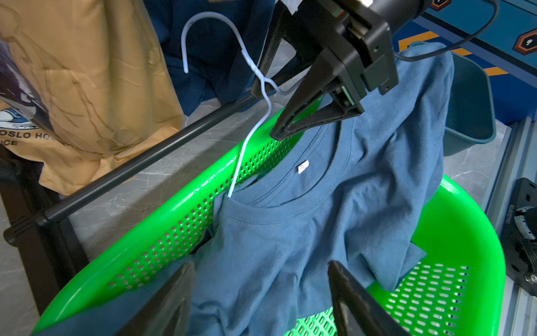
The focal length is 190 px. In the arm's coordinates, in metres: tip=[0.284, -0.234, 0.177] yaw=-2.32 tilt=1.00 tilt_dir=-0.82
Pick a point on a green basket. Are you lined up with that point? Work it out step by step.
Green basket: pixel (446, 300)
Going straight down, the gripper lands at: (250, 277)
Offset right in the picture ≈ 0.188 m
Offset up in the picture ≈ -0.019 m
Picture right, in the arm's axes = (cos(yaw), sin(yaw)) = (cos(-2.32), sin(-2.32)) = (-0.681, -0.732)
Picture up, in the arm's axes = (-sin(yaw), cos(yaw)) = (0.732, -0.681)
Move = offset right · picture right + offset up · picture up = 0.188 · (-0.681, -0.732) + (-0.019) · (0.732, -0.681) = (-0.142, -0.125) m
Target = tip + move = (0.284, -0.234) + (-0.142, -0.125) = (0.142, -0.359) m
Length of the move = √((-0.142)² + (-0.125)²) = 0.189 m
Lined up (within 0.02 m)? 0.189 ≥ 0.02, so no
